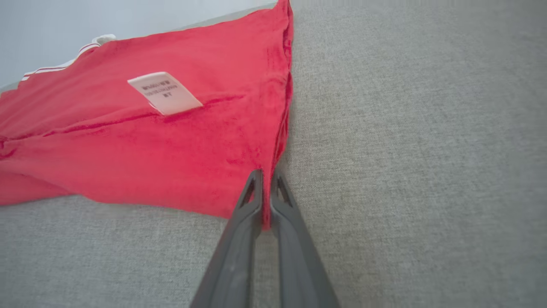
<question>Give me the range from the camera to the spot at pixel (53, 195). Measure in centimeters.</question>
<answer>15.5 centimeters</answer>
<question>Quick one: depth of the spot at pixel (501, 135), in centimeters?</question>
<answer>10.9 centimeters</answer>
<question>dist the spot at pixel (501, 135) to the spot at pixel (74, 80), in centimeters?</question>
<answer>40.8 centimeters</answer>
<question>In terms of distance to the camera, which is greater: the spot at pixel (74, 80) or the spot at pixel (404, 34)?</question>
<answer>the spot at pixel (74, 80)</answer>
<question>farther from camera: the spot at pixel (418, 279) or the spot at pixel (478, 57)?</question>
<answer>the spot at pixel (478, 57)</answer>
